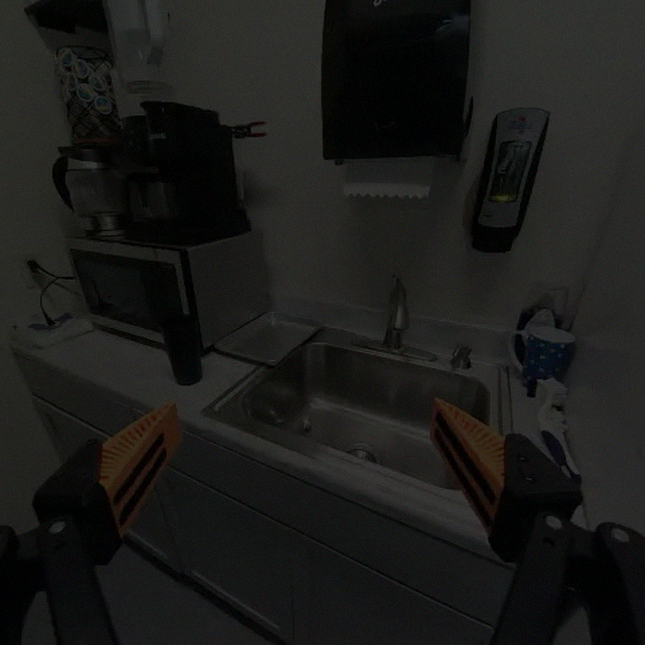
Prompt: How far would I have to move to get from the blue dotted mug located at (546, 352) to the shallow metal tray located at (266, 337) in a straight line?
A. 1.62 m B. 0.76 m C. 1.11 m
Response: B. 0.76 m

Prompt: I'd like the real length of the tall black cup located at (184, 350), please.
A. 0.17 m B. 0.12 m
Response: A. 0.17 m

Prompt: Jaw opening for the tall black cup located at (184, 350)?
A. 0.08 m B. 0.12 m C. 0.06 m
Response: A. 0.08 m

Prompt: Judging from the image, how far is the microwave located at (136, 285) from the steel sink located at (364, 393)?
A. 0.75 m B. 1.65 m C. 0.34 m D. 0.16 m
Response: A. 0.75 m

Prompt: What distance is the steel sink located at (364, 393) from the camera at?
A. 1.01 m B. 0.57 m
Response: A. 1.01 m

